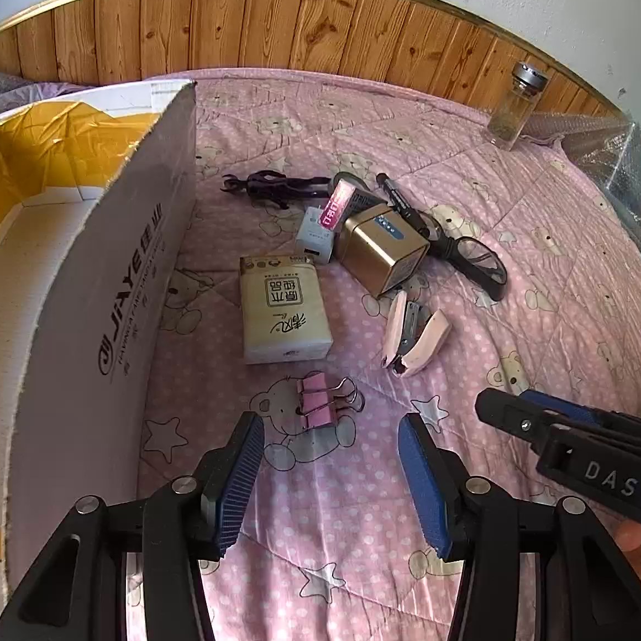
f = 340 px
Q: Which is closer: the marker, the pink stapler? Reply in plain English.
A: Pretty sure it's the pink stapler.
Q: Which is closer: the white cardboard box @ column 71, row 311, the pink binder clip @ column 317, row 400? Reply in plain English.
A: Pretty sure it's the white cardboard box.
Q: Which is closer: the black hair clip @ column 270, row 184, the tissue pack? Reply in plain English.
A: Pretty sure it's the tissue pack.
Q: Give me the depth of the staple box @ column 339, row 206. In inches, please. Roughly is fine. Reply in plain English.
A: Estimated at 9 inches.
Q: what is distance of the gold tin to the camera
In inches, please. Roughly is fine. Reply in plain English.
A: The gold tin sits about 9 inches away.
